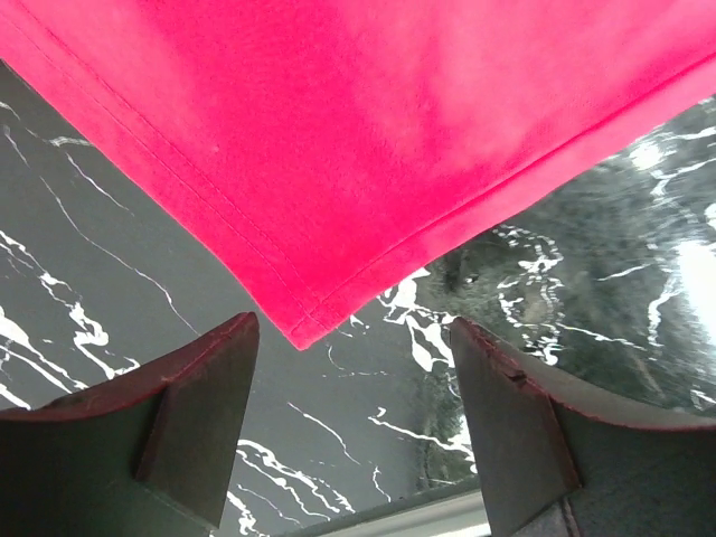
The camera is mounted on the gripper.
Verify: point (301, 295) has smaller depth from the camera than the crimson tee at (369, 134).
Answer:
No
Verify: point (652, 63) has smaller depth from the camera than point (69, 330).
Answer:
Yes
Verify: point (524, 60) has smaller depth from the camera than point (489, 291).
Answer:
Yes
